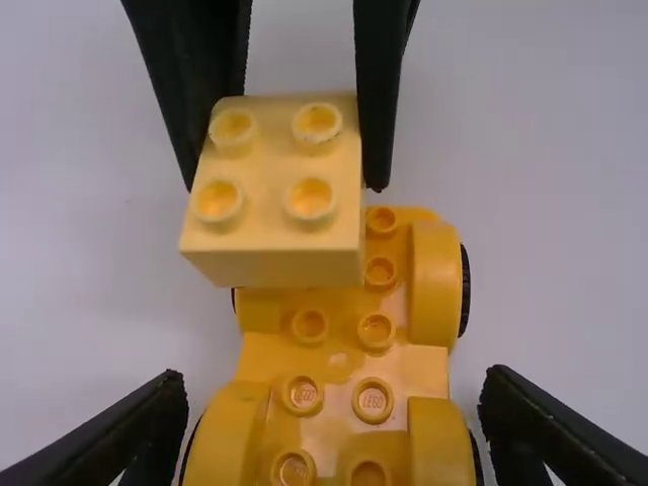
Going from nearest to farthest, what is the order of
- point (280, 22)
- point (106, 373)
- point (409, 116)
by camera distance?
point (106, 373), point (409, 116), point (280, 22)

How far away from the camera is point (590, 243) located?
0.130 metres

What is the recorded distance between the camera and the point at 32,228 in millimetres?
149

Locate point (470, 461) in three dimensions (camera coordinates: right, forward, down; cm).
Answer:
(2.5, 7.1, 3.9)

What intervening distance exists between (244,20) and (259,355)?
0.086 meters

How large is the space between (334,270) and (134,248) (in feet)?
0.323

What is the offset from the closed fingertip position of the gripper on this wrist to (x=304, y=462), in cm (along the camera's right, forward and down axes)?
(-0.6, -1.5, 0.9)

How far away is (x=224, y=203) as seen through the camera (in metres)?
0.075

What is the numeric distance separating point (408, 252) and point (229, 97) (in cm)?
5.5

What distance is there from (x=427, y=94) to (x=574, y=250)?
0.089 meters

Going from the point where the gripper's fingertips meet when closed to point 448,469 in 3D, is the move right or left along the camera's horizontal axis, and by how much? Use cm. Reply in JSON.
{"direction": "right", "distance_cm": 2.0}

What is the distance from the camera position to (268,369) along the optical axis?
0.301 ft

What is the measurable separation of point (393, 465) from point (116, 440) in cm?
5.1

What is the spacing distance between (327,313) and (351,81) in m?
0.125

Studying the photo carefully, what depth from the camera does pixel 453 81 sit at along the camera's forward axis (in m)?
0.176

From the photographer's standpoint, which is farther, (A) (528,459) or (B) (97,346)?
(B) (97,346)

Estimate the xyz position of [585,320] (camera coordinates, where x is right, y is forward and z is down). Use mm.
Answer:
(76, 118, 22)

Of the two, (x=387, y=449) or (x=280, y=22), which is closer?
(x=387, y=449)

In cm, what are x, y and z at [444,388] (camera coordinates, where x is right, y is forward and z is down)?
(2.5, 8.7, 3.1)

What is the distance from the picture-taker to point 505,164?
0.150 metres

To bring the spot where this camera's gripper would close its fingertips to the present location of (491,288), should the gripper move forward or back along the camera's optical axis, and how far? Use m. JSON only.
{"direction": "forward", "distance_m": 0.030}

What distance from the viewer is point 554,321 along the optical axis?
0.388ft

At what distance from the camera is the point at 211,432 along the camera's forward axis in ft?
0.255

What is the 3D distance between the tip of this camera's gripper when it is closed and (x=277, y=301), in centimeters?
2.5

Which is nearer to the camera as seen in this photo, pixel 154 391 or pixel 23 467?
pixel 23 467

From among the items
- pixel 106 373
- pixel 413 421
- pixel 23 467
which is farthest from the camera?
pixel 106 373

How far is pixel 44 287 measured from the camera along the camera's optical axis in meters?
0.136
